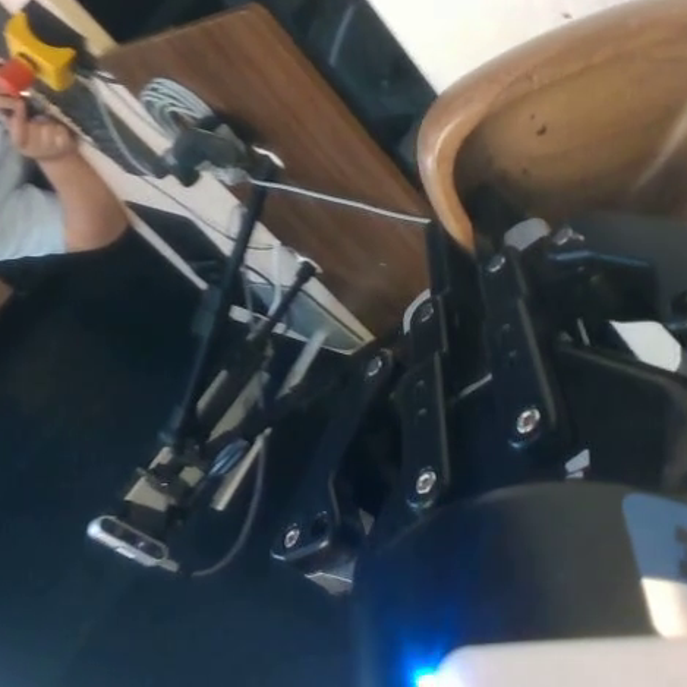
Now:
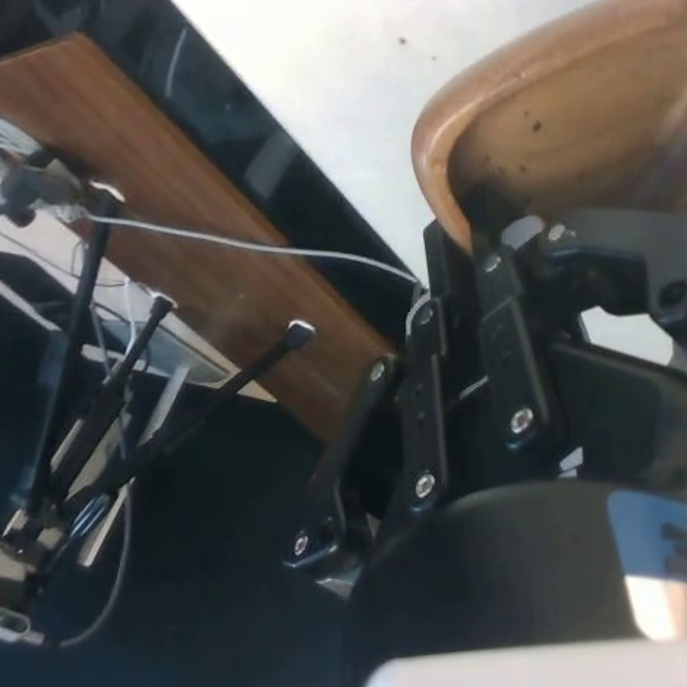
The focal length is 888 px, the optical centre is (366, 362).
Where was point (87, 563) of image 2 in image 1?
[221, 504]
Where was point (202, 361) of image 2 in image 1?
[339, 327]
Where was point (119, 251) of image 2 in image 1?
[273, 215]
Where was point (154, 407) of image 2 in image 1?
[291, 368]
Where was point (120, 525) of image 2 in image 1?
[254, 471]
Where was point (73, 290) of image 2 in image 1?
[228, 252]
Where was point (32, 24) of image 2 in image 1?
out of view
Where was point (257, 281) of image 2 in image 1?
[399, 251]
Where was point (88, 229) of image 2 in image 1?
[247, 192]
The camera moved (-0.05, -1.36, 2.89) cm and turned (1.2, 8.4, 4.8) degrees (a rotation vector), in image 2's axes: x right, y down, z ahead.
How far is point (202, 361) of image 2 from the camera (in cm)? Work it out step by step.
Match in image 1: (339, 327)
Lens distortion: small
Without the rotation = (339, 327) rotated by (-1.2, -8.4, -4.8) degrees = (205, 353)
Shift in y = 353 - 361 = -8 px, too small to triangulate
Depth ≈ 140.7 cm
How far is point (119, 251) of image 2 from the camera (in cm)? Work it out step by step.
Match in image 1: (273, 215)
Lens distortion: small
Without the rotation = (273, 215) rotated by (-1.2, -8.4, -4.8) degrees = (127, 244)
Shift in x = 127 - 119 = 8 px, too small to triangulate
Depth ≈ 111.0 cm
